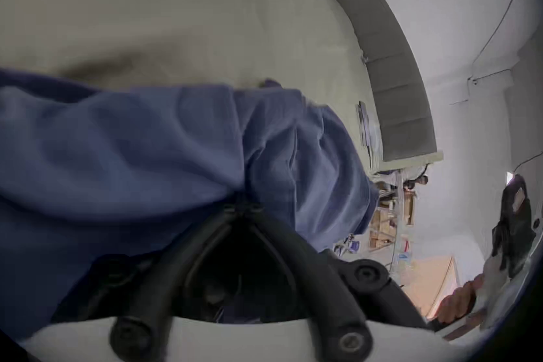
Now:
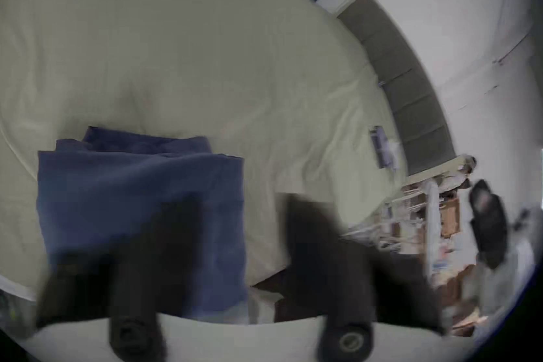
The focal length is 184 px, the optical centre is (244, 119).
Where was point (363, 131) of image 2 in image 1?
[351, 103]
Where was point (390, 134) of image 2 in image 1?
[371, 113]
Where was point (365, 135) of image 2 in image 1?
[352, 107]
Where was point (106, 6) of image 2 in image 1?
out of view
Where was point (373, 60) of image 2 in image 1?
[360, 36]
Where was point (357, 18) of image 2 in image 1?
out of view
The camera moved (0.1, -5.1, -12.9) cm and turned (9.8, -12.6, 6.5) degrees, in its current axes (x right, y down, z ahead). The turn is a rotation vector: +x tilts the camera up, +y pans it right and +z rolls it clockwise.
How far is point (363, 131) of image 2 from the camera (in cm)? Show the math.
Match in image 1: (351, 103)
Lens distortion: too large to triangulate
Estimated depth: about 50.8 cm
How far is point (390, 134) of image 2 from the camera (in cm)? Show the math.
Match in image 1: (371, 113)
Lens distortion: too large to triangulate
Estimated depth: about 64.2 cm
